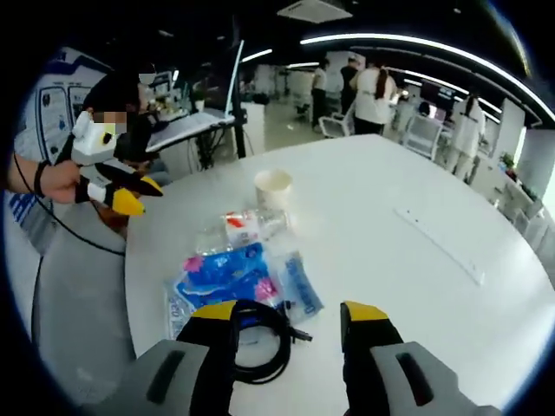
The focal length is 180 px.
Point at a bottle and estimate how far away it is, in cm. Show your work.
Location: (236, 230)
Opposite edges: (235, 212), (244, 245)
Size in pixels = √((244 − 235)² + (245 − 212)²) = 34 px
Real size ≈ 5.3 cm
Depth = focal length × real size / size in pixels = 180 × 5.3 / 34 = 28.1 cm
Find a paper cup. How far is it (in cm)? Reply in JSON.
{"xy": [272, 184], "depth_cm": 34.1}
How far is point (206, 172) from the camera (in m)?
0.517
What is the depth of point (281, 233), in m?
0.328
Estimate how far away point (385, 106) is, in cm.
152.2
